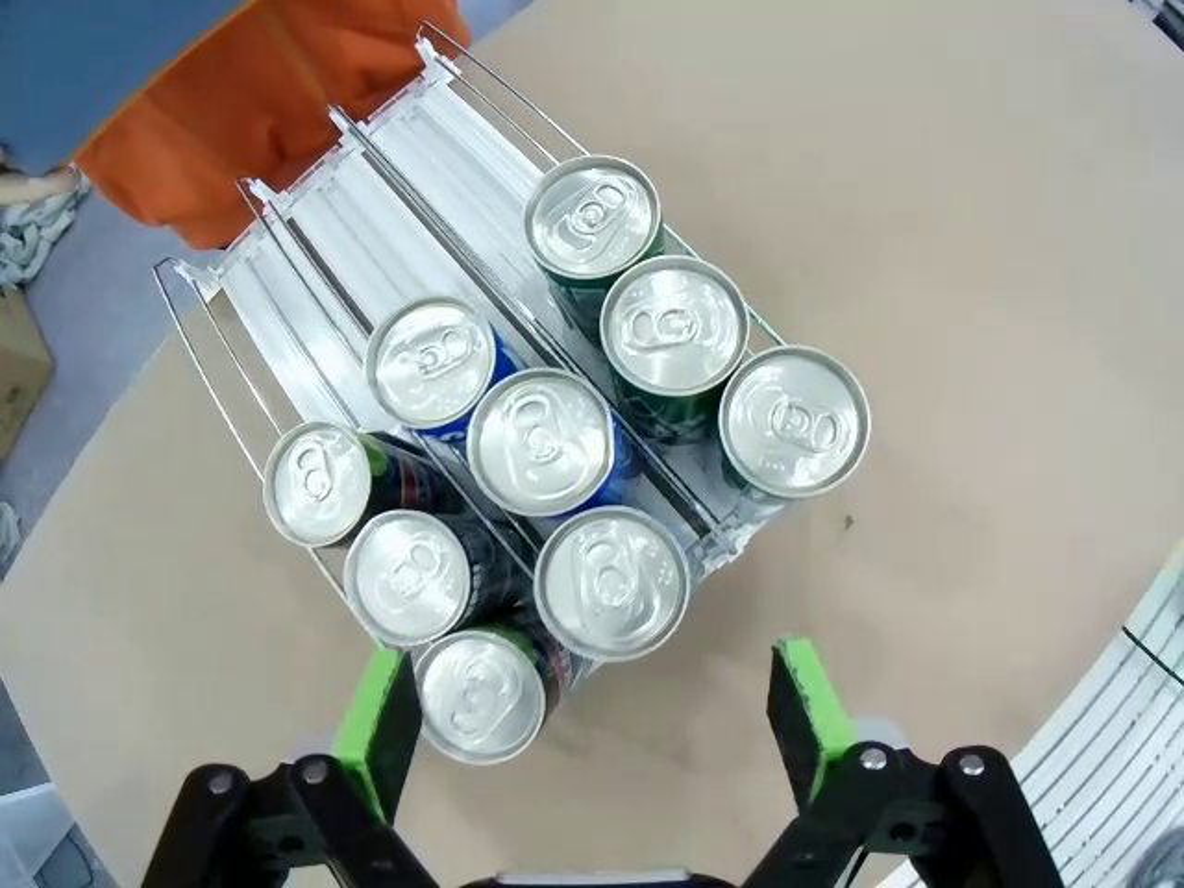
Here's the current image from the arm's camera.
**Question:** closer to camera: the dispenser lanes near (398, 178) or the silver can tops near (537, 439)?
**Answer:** the silver can tops

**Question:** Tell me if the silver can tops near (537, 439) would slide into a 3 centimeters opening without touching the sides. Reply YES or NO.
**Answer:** NO

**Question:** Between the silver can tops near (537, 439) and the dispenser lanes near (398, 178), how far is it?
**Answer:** 271 millimeters

